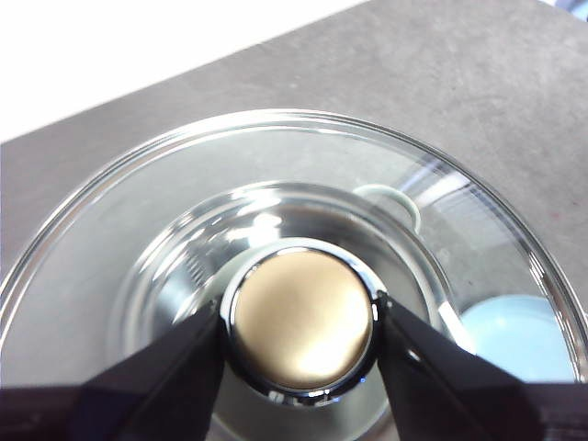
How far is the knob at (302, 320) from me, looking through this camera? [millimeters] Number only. 105
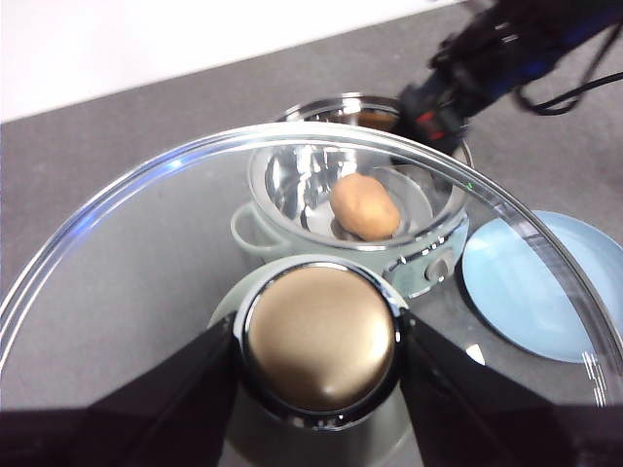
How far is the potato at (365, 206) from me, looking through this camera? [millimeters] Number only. 466
